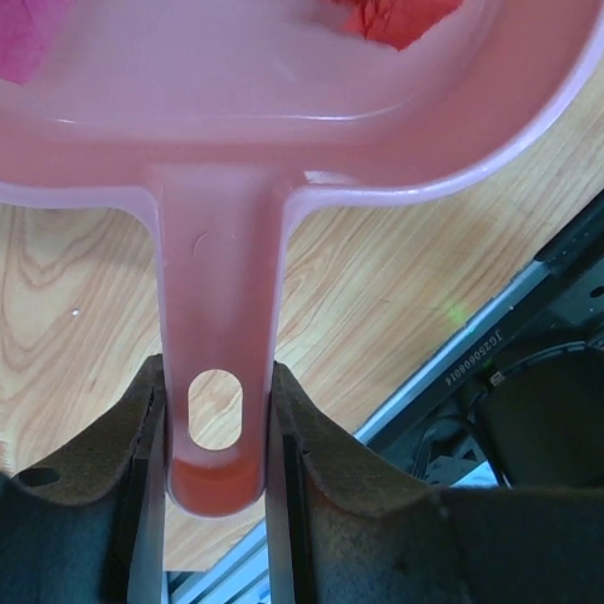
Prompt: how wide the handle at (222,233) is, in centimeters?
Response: Around 2.4 cm, I'd say.

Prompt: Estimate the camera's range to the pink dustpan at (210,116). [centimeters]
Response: The depth is 12.6 cm.

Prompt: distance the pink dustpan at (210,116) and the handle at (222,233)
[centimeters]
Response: Just about 3.5 cm.

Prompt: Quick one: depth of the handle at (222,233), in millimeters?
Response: About 107 mm.

